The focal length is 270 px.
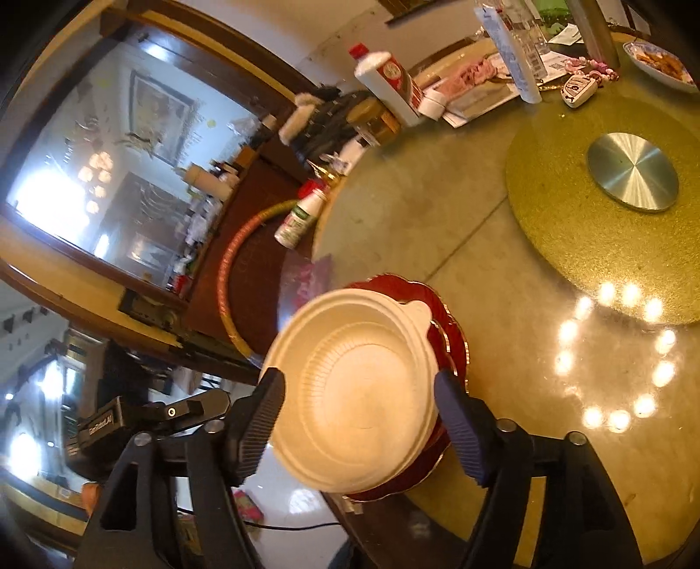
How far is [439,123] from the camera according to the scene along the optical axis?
15.41 inches

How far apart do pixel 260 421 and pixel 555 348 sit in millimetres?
230

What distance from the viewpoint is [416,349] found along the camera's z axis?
15.3cm

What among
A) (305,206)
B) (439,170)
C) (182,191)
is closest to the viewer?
(439,170)

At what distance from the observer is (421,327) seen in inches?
6.24

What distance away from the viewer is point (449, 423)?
93 mm

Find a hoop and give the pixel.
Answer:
(224, 280)

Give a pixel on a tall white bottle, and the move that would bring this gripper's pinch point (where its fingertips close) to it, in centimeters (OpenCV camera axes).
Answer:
(390, 83), offset (5.2, -39.1, 20.1)

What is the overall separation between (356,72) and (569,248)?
416 millimetres

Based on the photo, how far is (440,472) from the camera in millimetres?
210

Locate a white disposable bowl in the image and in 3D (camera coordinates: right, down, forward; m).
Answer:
[355, 394], at (-0.002, 0.077, 0.214)

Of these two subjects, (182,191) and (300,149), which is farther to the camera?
(182,191)

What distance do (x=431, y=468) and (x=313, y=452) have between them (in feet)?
0.300

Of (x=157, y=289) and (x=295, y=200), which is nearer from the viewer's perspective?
(x=157, y=289)

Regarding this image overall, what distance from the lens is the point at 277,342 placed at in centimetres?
22.4

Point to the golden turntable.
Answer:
[591, 245]

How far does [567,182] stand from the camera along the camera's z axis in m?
0.196

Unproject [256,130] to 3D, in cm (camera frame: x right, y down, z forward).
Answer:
(-52.8, -88.9, 112.5)

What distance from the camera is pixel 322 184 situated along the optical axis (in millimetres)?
553

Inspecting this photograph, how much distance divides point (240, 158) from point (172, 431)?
1.365 meters

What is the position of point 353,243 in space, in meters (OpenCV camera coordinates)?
(-0.007, -0.093, 0.425)
